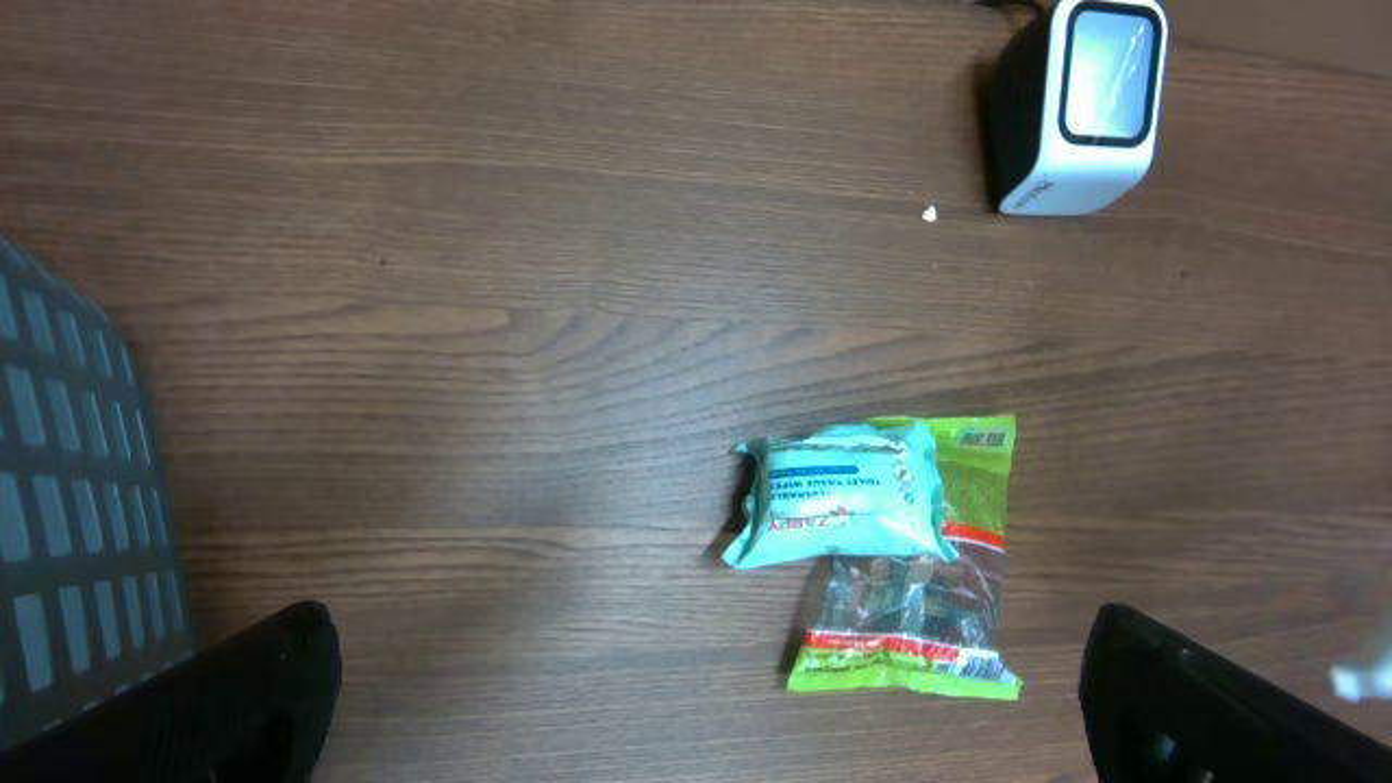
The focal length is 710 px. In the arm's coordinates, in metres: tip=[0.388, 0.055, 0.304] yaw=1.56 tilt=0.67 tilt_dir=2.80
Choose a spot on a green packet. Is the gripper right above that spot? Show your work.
Green packet: pixel (901, 634)
Going straight down, the gripper lands at: (556, 546)
Error right in the picture ≈ 0.196 m
Error up in the picture ≈ -0.050 m
Picture right, in the arm's axes = (cos(yaw), sin(yaw)) = (cos(1.56), sin(1.56)) = (0.011, 1.000)
Picture up, in the arm's axes = (-sin(yaw), cos(yaw)) = (-1.000, 0.011)
Move = error right × picture right + error up × picture up = 0.196 × (0.011, 1.000) + (-0.050) × (-1.000, 0.011) = (0.052, 0.195) m
Goal = tip + move = (0.388, 0.055) + (0.052, 0.195) = (0.440, 0.250) m
Length of the move = √(0.052² + 0.195²) = 0.202 m
Lined up (within 0.02 m)? 0.202 ≥ 0.02, so no
